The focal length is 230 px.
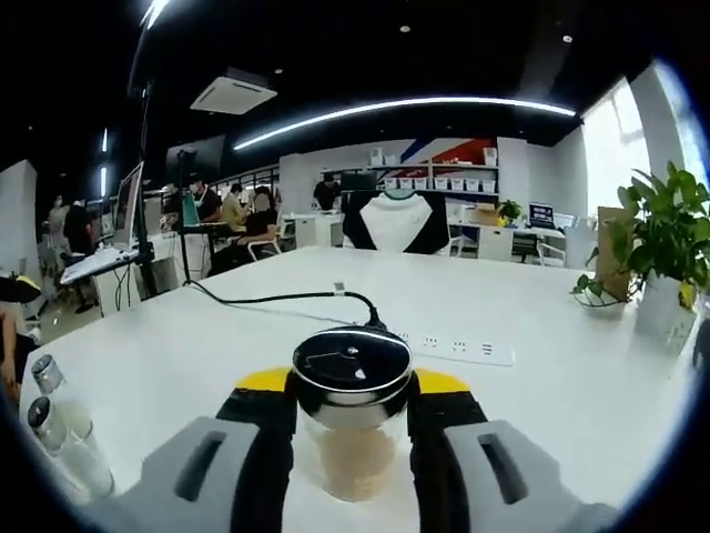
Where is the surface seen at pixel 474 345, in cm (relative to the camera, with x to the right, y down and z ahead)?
(17.2, 11.2, 28.2)

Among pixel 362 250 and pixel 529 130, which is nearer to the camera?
pixel 362 250

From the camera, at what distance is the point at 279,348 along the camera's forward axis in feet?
0.977

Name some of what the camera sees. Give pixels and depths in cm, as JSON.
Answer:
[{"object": "seasoning bottle", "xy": [353, 416], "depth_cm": 8.3}]

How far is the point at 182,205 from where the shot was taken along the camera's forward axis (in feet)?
4.605

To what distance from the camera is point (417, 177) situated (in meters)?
4.549

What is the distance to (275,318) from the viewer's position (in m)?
0.384

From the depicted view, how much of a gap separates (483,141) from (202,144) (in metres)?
4.836

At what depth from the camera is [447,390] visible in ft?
0.259

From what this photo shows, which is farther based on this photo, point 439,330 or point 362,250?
point 362,250

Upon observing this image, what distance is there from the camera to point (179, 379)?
206 mm

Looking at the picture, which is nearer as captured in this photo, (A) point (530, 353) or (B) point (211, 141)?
(A) point (530, 353)

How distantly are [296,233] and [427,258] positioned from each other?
2.879m

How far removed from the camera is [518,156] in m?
3.401

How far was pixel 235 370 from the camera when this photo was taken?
0.243 m

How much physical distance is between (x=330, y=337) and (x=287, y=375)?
0.030 m

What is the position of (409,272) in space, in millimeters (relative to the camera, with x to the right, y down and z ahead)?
(163, 19, 639)

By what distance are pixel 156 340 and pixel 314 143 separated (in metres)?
5.851
